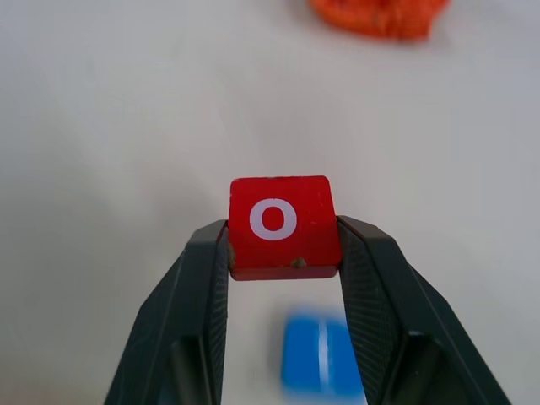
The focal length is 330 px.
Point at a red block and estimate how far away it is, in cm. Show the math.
Location: (283, 236)
Endpoints: (283, 177), (286, 277)
Span in the image = √((286 − 283)² + (277 − 177)²) = 100 px
Physical span ≈ 3.1 cm
Distance from the camera = focal length × physical span / span in the image = 330 × 3.1 / 100 = 10.2 cm
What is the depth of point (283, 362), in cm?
13.4
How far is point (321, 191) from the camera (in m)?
0.102
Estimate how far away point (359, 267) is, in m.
0.077
